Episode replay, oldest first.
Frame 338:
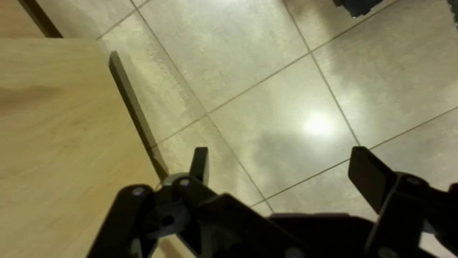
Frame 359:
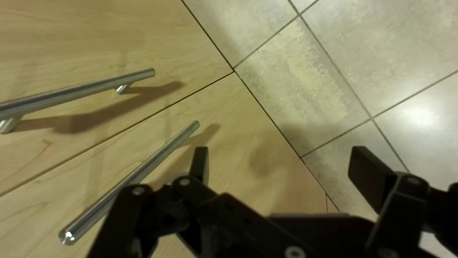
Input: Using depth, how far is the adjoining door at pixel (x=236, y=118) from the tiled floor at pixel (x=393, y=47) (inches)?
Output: 18.3 in
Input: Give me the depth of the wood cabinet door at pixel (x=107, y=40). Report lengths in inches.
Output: 13.6 in
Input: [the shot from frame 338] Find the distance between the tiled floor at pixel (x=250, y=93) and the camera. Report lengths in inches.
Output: 30.6 in
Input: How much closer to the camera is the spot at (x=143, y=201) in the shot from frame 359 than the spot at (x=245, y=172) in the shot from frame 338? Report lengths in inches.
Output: 30.0 in
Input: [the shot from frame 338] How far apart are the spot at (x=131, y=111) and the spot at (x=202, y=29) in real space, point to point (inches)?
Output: 13.2 in
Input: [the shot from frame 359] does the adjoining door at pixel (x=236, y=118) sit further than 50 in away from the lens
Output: Nope
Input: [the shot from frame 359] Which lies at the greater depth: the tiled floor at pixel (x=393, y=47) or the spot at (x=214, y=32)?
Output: The spot at (x=214, y=32)
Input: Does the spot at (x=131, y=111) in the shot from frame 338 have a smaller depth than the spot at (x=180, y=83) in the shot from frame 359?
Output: Nope
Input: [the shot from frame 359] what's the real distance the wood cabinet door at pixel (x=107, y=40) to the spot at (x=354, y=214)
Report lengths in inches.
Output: 33.3 in
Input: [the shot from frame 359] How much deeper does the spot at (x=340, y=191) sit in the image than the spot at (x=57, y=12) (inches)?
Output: 21.0 in
